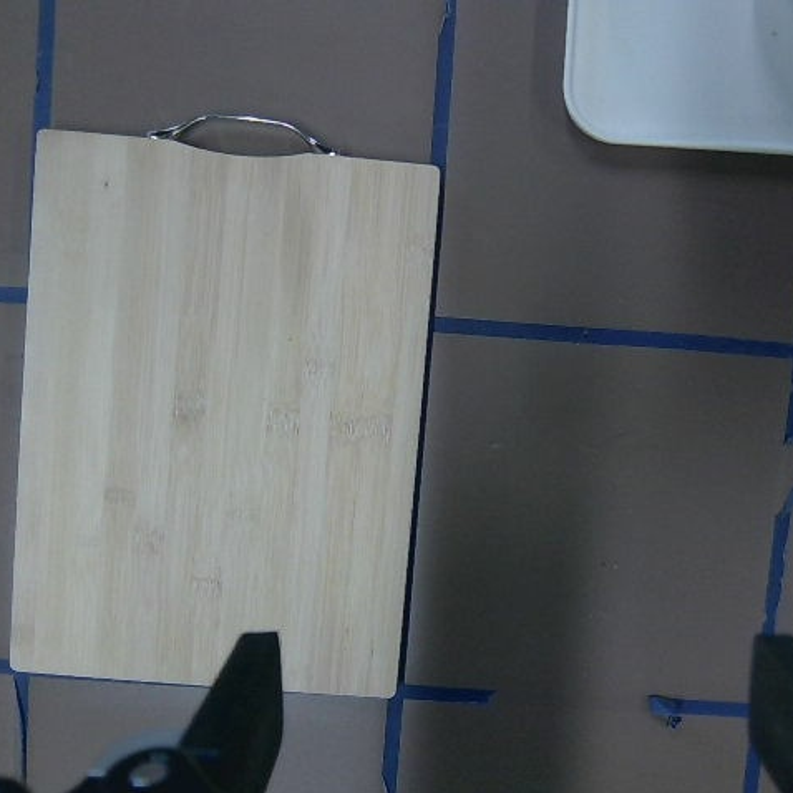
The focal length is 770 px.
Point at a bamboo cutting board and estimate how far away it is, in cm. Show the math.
Location: (224, 360)
Endpoints: (200, 682), (238, 156)
Span in the image = √((238 − 200)² + (682 − 156)²) = 527 px
Physical span ≈ 32.8 cm
Distance from the camera = focal length × physical span / span in the image = 770 × 32.8 / 527 = 47.9 cm
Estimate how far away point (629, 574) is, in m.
0.494
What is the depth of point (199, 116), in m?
0.466
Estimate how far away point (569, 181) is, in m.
0.476
